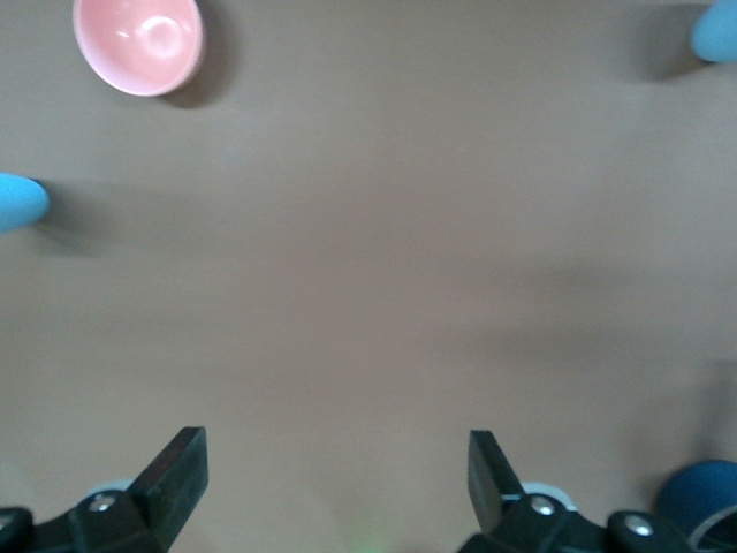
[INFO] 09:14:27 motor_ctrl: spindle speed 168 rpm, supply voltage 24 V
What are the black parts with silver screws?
They are the gripper's fingers.

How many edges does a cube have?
A cube has 12 edges.

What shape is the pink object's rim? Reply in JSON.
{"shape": "round"}

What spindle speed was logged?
The logged spindle speed was 168 rpm.

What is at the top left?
It is a small pink bowl.

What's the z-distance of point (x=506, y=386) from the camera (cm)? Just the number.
61

